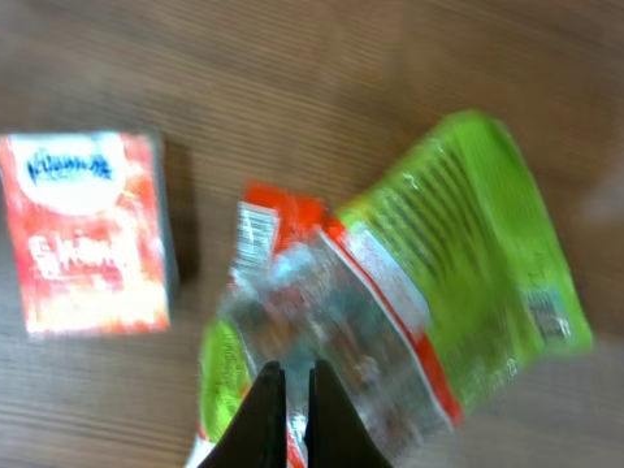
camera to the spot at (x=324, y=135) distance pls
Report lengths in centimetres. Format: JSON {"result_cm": 18.2}
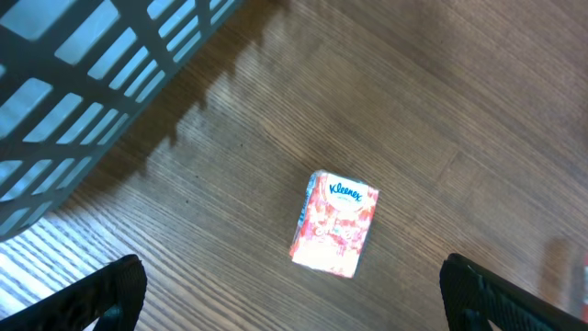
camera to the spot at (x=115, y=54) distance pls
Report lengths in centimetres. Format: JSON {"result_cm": 13.3}
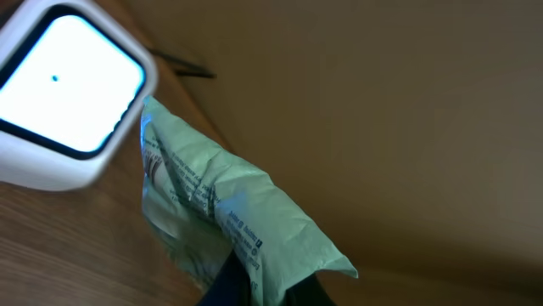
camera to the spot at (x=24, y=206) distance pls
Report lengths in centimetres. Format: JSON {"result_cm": 21.2}
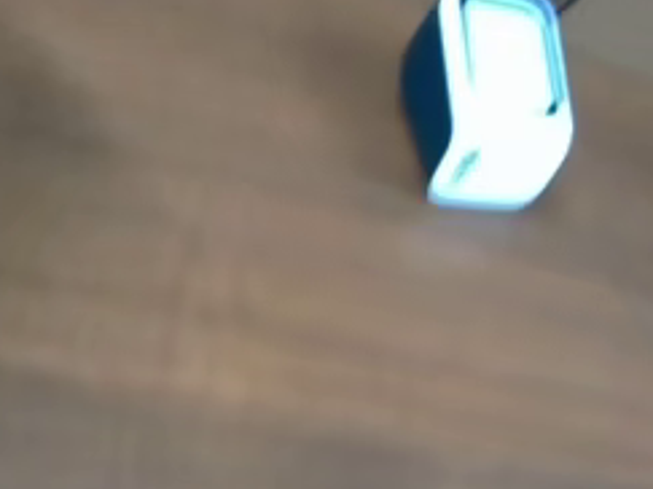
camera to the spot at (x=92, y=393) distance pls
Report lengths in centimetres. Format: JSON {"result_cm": 39.7}
